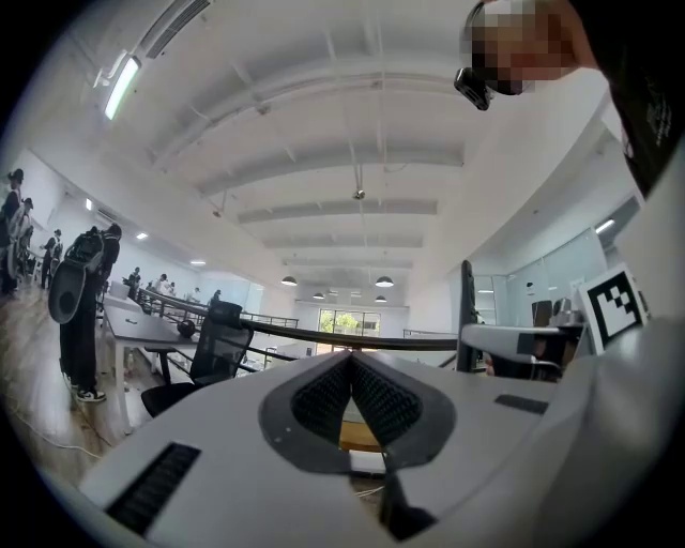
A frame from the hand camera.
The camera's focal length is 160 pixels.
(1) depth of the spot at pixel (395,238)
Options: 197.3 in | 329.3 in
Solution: 197.3 in
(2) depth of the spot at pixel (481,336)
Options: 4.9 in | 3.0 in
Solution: 4.9 in
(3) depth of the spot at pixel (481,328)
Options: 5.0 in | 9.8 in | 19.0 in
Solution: 5.0 in
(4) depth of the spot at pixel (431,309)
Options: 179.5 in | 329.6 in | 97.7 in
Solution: 179.5 in
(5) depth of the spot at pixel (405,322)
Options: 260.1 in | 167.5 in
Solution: 260.1 in
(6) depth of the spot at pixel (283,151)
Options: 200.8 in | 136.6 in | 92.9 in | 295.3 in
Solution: 92.9 in
